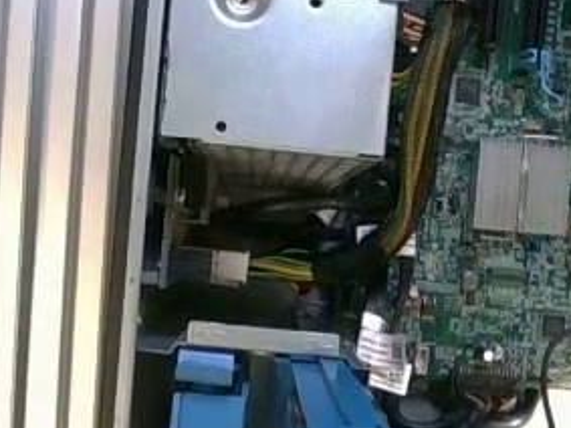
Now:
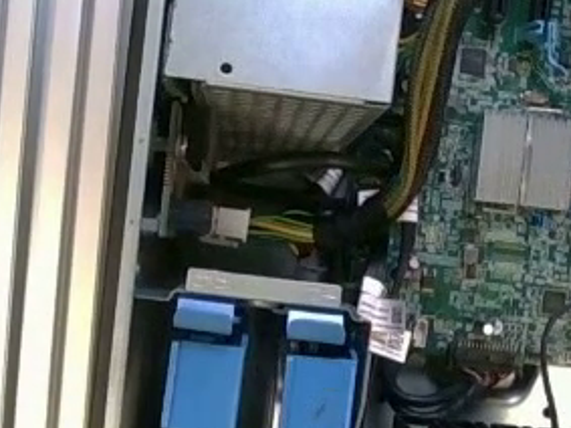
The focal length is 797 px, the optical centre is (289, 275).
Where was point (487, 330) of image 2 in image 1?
[487, 356]
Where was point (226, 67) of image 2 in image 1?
[221, 125]
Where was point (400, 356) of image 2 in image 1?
[401, 389]
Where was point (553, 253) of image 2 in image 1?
[552, 278]
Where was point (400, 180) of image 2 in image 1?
[397, 217]
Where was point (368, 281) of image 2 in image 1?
[367, 316]
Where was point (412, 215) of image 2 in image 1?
[410, 249]
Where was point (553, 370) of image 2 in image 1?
[554, 393]
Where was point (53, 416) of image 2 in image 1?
out of view
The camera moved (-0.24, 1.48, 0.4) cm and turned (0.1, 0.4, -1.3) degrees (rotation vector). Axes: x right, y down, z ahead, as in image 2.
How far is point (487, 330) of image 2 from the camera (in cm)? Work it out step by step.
Same point in image 1: (487, 356)
Lens distortion: small
Corrected for the turn = (487, 356) rotated by (-0.1, -0.4, 1.3) degrees = (479, 362)
Parallax in y = 362 - 330 = 32 px
Pixels from centre = 362 - 275 = 87 px
Depth = (focal length * move down - pixels from centre * move ahead) / parallax = (797 * 1.48 - 87 * 0.4) / 32 = (1179.56 - 34.8) / 32 = 1144.76 / 32 = 35.8 cm
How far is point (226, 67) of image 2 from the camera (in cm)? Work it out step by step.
Same point in image 1: (221, 125)
Lens distortion: small
Corrected for the turn = (221, 125) rotated by (-0.1, -0.4, 1.3) degrees = (219, 125)
Parallax in y = 125 - 67 = 58 px
Pixels from centre = 125 - 275 = -150 px
Depth = (focal length * move down - pixels from centre * move ahead) / parallax = (797 * 1.48 - (-150) * 0.4) / 58 = (1179.56 - (-60)) / 58 = 1239.56 / 58 = 21.4 cm
